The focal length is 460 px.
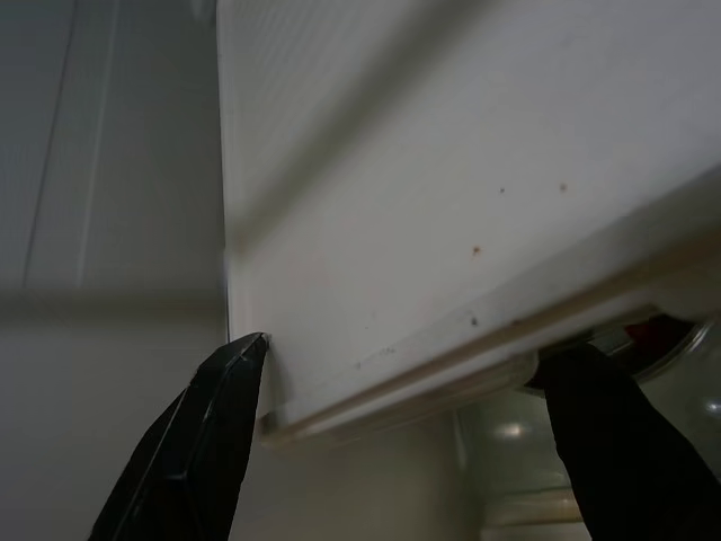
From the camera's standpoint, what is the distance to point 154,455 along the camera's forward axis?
71 mm

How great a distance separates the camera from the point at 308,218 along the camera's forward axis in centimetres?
13.0

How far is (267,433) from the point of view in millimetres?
111

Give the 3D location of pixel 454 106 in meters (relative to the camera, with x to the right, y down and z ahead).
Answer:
(0.020, -0.033, 0.095)

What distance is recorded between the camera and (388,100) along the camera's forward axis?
0.113 meters

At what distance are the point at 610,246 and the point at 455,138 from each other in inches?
1.79

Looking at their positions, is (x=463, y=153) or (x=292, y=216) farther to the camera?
(x=292, y=216)

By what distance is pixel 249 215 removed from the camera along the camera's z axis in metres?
0.160

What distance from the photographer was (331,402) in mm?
90

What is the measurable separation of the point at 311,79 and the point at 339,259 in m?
0.064

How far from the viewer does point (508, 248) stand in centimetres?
7.2

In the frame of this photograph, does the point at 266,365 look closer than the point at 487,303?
No

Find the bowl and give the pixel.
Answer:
(665, 338)

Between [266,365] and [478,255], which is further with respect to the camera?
[266,365]

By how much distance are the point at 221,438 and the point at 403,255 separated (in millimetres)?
48

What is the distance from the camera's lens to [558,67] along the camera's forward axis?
0.076m

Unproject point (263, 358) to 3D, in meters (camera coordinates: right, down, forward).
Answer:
(-0.023, 0.023, 0.109)

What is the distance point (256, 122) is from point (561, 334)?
143 mm
